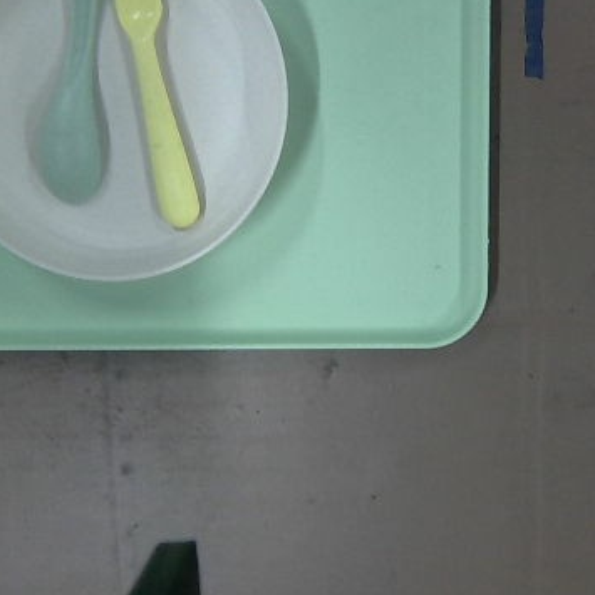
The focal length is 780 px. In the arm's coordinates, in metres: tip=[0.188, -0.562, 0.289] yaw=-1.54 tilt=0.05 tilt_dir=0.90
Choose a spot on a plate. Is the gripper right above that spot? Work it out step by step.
Plate: at (235, 74)
Where the gripper would land: (418, 346)
Gap right in the image: about -0.098 m
Gap up in the image: about 0.152 m
Image right, in the arm's axes = (cos(yaw), sin(yaw)) = (cos(-1.54), sin(-1.54)) = (0.031, -1.000)
Image up, in the arm's axes = (-sin(yaw), cos(yaw)) = (1.000, 0.031)
Move = gap right * image right + gap up * image up = -0.098 * (0.031, -1.000) + 0.152 * (1.000, 0.031) = (0.149, 0.103) m
New position = tip + move = (0.188, -0.562) + (0.149, 0.103) = (0.337, -0.459) m
Length of the move = sqrt(0.149^2 + 0.103^2) = 0.181 m
Lined up (within 0.02 m)? 0.181 >= 0.02, so no
